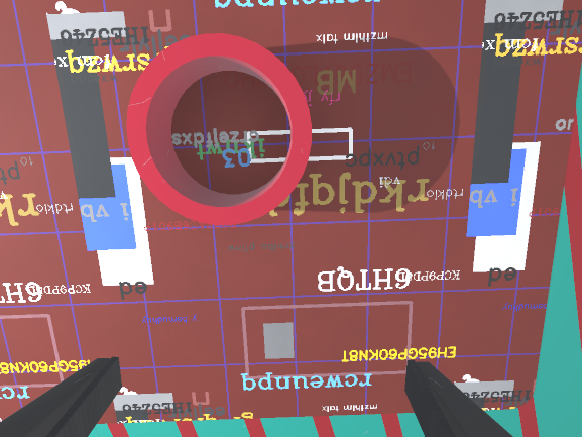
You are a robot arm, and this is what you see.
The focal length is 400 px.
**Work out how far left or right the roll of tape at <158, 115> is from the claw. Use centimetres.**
6.6 centimetres to the left

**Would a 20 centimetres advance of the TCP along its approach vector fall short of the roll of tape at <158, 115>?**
no

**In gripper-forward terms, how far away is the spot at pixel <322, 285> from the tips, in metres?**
0.149 metres

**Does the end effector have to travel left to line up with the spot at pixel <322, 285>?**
no

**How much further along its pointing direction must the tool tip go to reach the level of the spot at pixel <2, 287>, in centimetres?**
14.3 centimetres

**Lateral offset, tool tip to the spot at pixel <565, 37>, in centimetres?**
17.3 centimetres to the right

